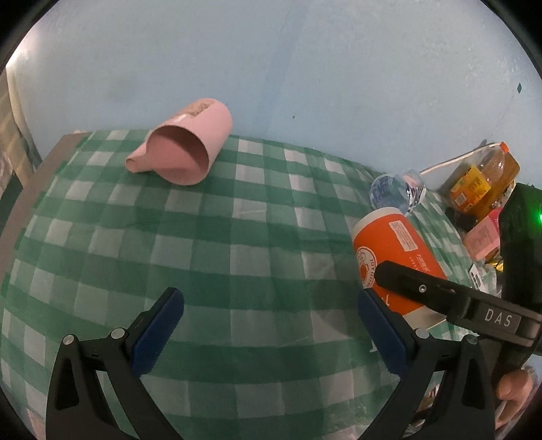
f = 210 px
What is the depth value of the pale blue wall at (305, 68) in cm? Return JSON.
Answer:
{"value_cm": 21.8}
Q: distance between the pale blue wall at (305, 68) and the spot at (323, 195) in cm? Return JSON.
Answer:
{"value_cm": 18.2}
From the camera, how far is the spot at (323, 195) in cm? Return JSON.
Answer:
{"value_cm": 27.0}
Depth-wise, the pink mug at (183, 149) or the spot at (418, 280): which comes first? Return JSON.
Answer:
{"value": "spot at (418, 280)"}
